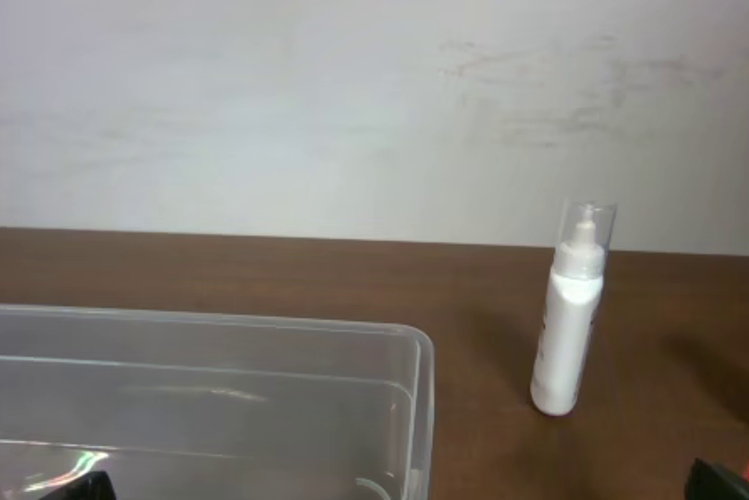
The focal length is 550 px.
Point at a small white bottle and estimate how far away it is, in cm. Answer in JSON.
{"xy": [576, 280], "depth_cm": 32.0}
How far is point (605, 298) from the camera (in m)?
0.504
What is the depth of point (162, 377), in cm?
30.2
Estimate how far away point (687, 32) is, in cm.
49.4
